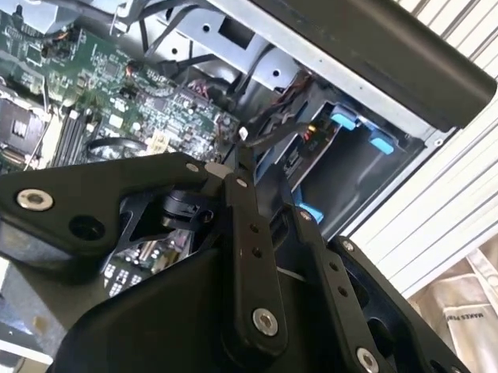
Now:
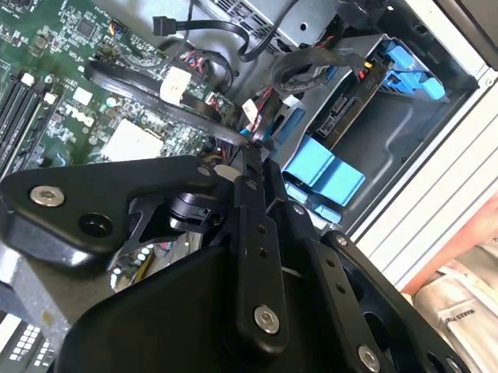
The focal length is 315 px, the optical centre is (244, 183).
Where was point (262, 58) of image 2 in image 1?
hidden
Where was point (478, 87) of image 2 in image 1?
[426, 147]
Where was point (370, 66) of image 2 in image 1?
[314, 129]
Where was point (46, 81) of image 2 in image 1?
[87, 113]
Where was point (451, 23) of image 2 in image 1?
[386, 95]
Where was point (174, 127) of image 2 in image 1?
[189, 143]
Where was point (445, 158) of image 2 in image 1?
[478, 162]
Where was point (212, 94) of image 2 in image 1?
[219, 115]
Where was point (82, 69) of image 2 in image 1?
[112, 100]
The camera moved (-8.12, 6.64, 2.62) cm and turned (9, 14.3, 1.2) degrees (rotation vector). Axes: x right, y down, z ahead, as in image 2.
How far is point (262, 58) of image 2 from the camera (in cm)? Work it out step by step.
Same point in image 1: hidden, so can't triangulate
Depth: about 31.2 cm
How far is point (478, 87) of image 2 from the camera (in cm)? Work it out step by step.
Same point in image 1: (426, 147)
Lens distortion: small
Corrected for the turn = (426, 147) rotated by (-9, -14.3, -1.2) degrees = (332, 195)
Parallax in x = 332 - 478 = -146 px
Pixels from centre = 332 - 244 = 88 px
Depth = (focal length * move right - pixels from centre * move ahead) / parallax = (315 * (-8.12) - 88 * 2.62) / (-146) = (-2557.8 - 230.56) / (-146) = -2788.36 / (-146) = 19.1 cm
